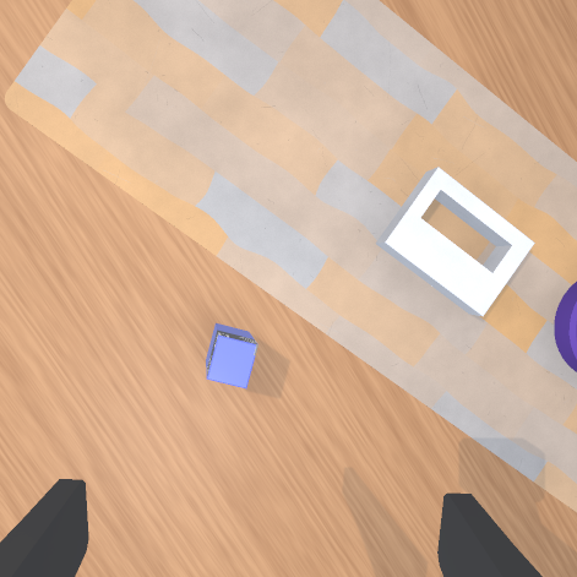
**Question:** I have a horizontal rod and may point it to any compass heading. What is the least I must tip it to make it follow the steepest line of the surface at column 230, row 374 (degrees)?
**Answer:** 0 deg

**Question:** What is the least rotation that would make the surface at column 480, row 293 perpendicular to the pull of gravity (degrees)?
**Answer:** 0 deg

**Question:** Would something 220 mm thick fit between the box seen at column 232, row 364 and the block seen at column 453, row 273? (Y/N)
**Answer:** N

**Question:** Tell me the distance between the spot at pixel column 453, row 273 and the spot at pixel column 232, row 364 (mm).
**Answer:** 182 mm

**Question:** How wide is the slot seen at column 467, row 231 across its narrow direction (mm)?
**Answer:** 25 mm

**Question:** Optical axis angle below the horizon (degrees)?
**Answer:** 80 deg

